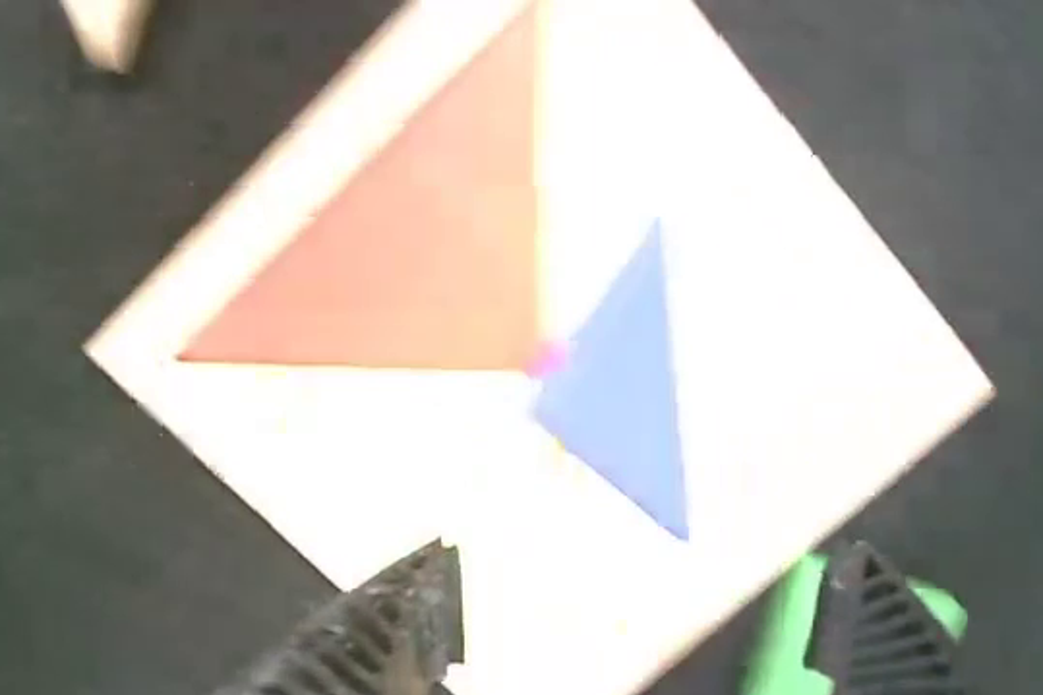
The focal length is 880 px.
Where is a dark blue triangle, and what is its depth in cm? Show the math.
Location: (624, 378)
Opposite edges: (540, 391), (673, 379)
Apparent span = sqrt((673 - 540)^2 + (391 - 379)^2) = 134 px
Real span: about 2.7 cm
Depth = focal length * real span / apparent span = 880 * 2.7 / 134 = 17.7 cm
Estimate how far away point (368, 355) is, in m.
0.167
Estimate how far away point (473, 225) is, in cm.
16.3
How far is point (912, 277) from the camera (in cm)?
17.6
